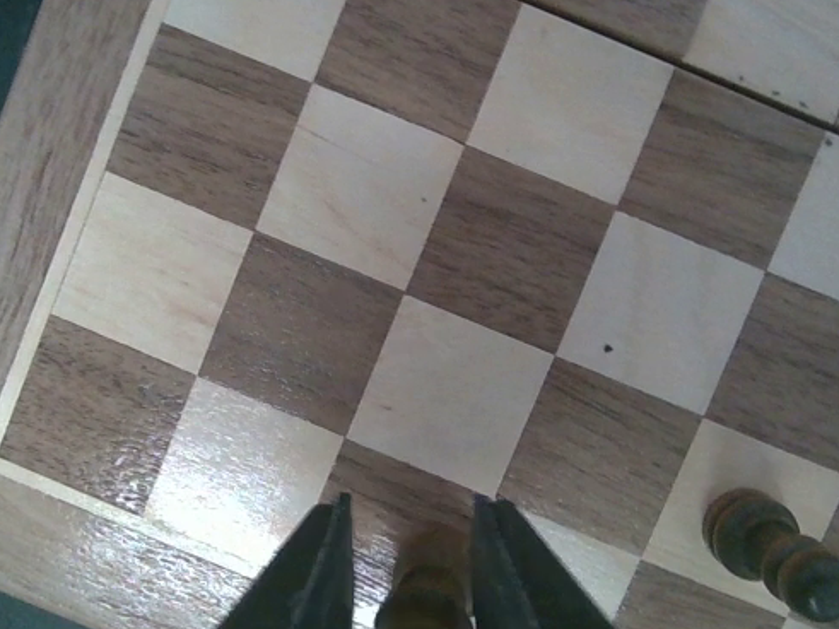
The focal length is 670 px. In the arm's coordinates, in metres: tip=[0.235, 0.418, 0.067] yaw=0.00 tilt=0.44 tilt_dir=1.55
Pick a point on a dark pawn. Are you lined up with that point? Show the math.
Dark pawn: pixel (750, 532)
Where the gripper would land: (409, 478)
Gap right in the picture: about 0.060 m
Gap up in the picture: about -0.007 m
Picture right, in the arm's axes = (cos(yaw), sin(yaw)) = (cos(0.00), sin(0.00)) = (1.000, 0.000)
Picture up, in the arm's axes = (-sin(yaw), cos(yaw)) = (0.000, 1.000)
Move = gap right * picture right + gap up * picture up = 0.060 * (1.000, 0.000) + (-0.007) * (0.000, 1.000) = (0.060, -0.007) m
New position = tip + move = (0.235, 0.418) + (0.060, -0.007) = (0.295, 0.411) m
Length of the move = sqrt(0.060^2 + (-0.007)^2) = 0.060 m
Lined up (within 0.02 m)? 0.060 >= 0.02, so no
